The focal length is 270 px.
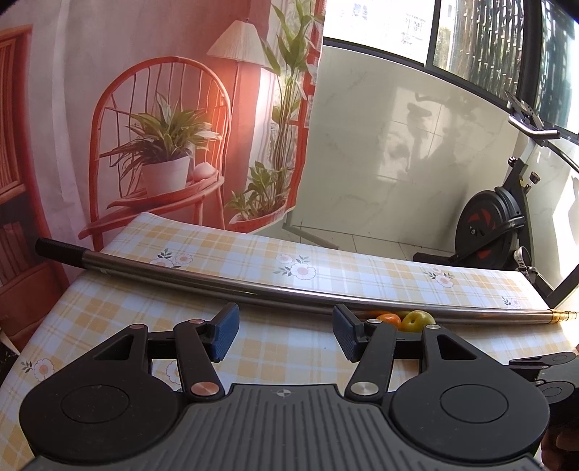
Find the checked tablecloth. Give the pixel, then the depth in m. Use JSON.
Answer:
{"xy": [290, 265], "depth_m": 0.418}

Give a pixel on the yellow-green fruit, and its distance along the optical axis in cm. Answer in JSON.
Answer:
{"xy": [418, 321], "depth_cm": 28.5}

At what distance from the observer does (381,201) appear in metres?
1.401

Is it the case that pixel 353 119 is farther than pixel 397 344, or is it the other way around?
pixel 353 119

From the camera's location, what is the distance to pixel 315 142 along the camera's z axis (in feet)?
4.102

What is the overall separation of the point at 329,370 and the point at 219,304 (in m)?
0.153

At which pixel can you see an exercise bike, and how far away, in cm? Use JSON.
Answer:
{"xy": [496, 228], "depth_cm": 95.5}

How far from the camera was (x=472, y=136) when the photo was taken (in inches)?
44.63

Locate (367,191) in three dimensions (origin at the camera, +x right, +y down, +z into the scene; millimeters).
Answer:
(436, -284, 1377)

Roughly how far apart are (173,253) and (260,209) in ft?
2.128

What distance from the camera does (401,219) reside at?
57.07 inches

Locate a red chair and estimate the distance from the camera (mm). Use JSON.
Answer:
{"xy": [163, 145], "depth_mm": 550}

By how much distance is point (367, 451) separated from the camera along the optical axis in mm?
40

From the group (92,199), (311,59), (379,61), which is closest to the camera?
(92,199)

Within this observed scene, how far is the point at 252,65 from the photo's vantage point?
0.652 meters

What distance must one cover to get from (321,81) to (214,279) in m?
1.143

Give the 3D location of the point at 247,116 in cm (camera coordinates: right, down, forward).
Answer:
(-11.3, -38.8, 74.9)

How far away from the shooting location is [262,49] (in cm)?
64.9

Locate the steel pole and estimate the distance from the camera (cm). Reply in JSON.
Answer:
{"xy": [253, 286], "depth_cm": 32.3}

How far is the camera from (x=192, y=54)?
48.5 cm

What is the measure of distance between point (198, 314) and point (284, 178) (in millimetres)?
848

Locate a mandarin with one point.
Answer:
(389, 320)

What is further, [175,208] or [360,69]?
[360,69]
